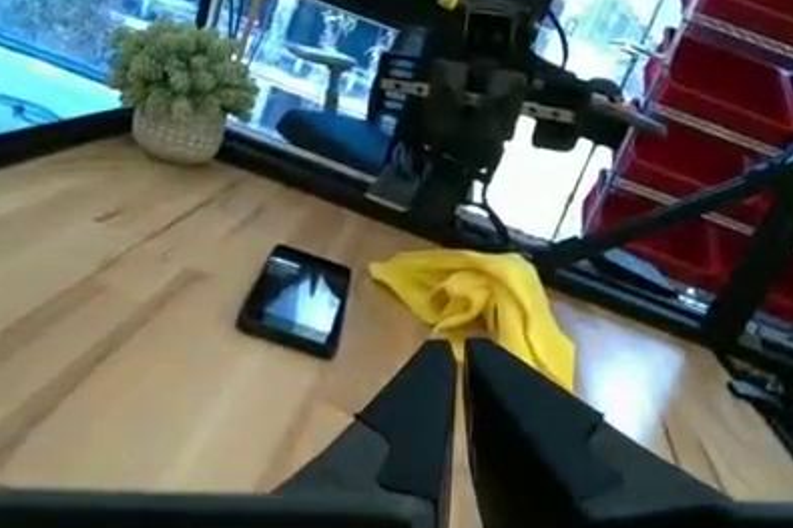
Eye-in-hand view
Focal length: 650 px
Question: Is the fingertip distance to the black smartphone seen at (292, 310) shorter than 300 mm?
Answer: nope

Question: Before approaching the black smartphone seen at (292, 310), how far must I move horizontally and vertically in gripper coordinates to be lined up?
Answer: left by 85 mm / down by 161 mm

